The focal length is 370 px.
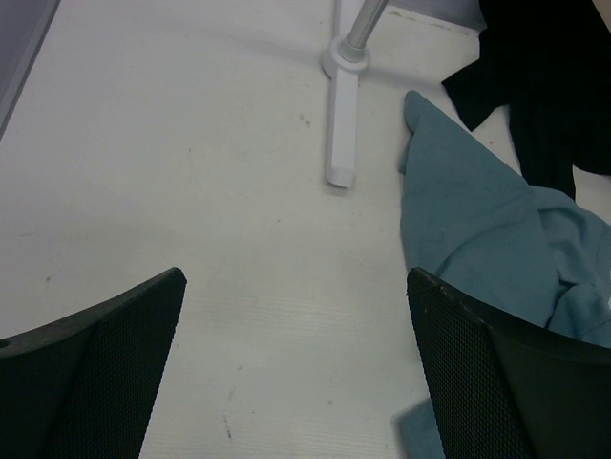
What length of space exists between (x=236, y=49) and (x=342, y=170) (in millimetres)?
212

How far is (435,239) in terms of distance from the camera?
413 mm

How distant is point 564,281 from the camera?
43.1cm

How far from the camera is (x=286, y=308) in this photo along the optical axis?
0.38 meters

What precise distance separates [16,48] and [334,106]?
35.6cm

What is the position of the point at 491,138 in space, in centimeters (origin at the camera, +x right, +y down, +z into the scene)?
(25.3, -13.2, 52.0)

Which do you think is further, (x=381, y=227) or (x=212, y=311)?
(x=381, y=227)

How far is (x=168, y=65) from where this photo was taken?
1.432ft

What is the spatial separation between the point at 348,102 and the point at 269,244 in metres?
0.20

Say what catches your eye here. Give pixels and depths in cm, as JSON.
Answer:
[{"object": "t-shirt", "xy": [477, 225], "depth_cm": 40.7}]

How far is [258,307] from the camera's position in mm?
372

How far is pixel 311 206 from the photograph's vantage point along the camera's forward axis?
422 millimetres

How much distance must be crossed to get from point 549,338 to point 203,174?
0.38 meters

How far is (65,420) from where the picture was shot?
80 mm

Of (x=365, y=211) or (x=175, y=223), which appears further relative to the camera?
(x=365, y=211)

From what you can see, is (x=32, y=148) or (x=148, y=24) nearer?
(x=32, y=148)

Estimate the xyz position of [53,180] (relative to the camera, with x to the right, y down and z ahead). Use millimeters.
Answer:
(-256, -52, 365)

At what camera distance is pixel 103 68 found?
16.38 inches
